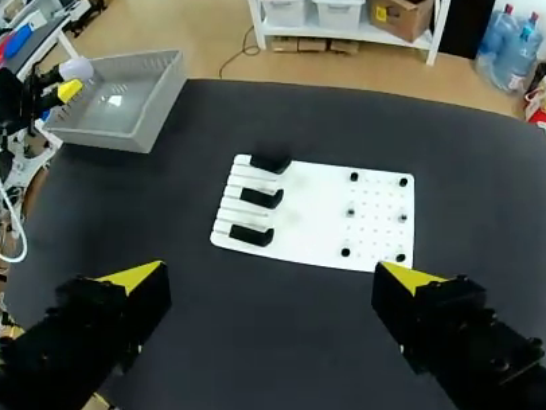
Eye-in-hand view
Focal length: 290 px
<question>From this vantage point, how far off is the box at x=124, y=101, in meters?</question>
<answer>Around 0.602 meters.</answer>
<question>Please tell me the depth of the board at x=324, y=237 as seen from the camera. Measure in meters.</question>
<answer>It's about 0.401 meters away.</answer>
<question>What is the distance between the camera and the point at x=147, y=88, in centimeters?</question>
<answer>It's roughly 60.4 centimeters from the lens.</answer>
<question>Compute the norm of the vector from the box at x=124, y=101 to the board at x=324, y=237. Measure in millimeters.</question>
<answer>Roughly 568 millimeters.</answer>
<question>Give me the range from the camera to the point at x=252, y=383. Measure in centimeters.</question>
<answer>It's 33.9 centimeters away.</answer>
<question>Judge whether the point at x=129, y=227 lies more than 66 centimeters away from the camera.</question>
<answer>nope</answer>
